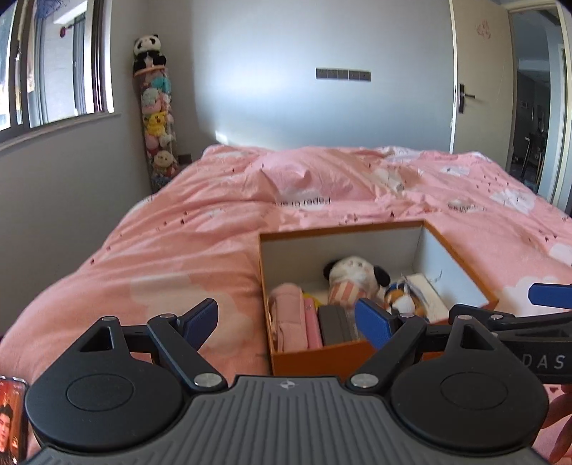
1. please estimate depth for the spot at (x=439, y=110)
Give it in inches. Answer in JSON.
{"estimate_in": 69.5}
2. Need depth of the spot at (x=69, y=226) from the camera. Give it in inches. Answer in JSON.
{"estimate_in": 45.3}
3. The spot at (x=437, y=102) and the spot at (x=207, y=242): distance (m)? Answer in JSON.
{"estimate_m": 2.195}
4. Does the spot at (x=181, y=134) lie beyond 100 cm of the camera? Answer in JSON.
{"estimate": true}
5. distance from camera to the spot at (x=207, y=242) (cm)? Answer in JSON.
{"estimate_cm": 46.1}
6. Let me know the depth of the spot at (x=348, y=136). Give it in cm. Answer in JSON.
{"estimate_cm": 201.7}
